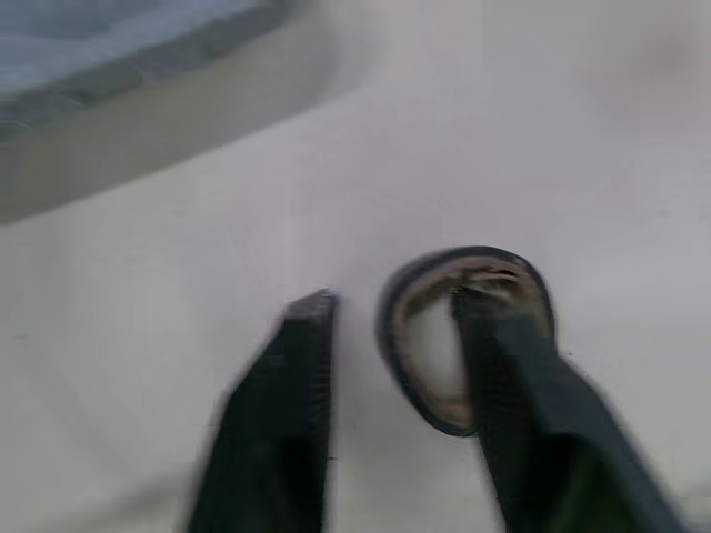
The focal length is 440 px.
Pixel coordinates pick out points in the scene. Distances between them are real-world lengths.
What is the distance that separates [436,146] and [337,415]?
0.064m

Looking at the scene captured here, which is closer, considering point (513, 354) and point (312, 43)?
point (513, 354)

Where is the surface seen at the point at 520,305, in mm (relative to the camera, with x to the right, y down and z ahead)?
(36, 9, 99)

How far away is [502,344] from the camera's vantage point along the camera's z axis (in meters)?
0.071

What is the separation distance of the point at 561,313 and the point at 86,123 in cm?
11.2

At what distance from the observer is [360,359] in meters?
0.097

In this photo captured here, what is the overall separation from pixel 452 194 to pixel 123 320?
7.9cm

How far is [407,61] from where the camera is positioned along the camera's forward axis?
0.098 metres

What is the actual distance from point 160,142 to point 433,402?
8.1cm

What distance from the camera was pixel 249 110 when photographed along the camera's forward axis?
3.73 inches

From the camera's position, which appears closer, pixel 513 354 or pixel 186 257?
pixel 513 354

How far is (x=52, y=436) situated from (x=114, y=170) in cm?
6.1

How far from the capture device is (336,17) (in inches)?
3.75

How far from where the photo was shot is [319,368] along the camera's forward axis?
7.2cm

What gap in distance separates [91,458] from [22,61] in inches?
3.21

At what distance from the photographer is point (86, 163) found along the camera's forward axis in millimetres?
91

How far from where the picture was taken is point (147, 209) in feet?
0.309

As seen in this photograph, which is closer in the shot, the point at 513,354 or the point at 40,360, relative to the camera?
the point at 513,354

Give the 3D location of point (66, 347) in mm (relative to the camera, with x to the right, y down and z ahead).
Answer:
(-65, 18, 94)

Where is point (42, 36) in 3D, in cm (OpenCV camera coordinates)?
(-6.2, -4.4, 8.3)

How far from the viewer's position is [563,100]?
10.3 centimetres
